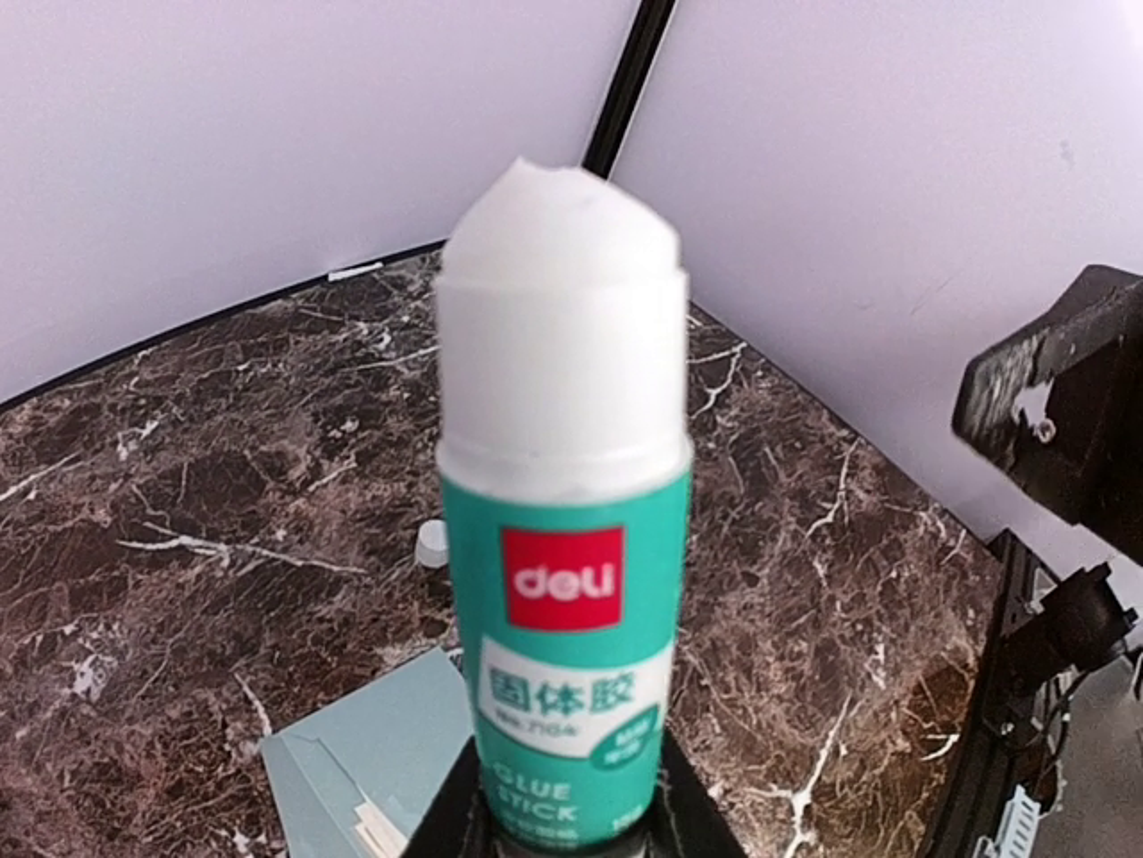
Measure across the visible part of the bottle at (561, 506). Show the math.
Real size ≈ 2.1 cm
Edges: (446, 507), (688, 505)
Apparent size = √((688 - 446)² + (507 - 505)²) = 242 px
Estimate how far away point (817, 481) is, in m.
0.562
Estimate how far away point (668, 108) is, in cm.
71.2
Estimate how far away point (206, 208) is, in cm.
43.6
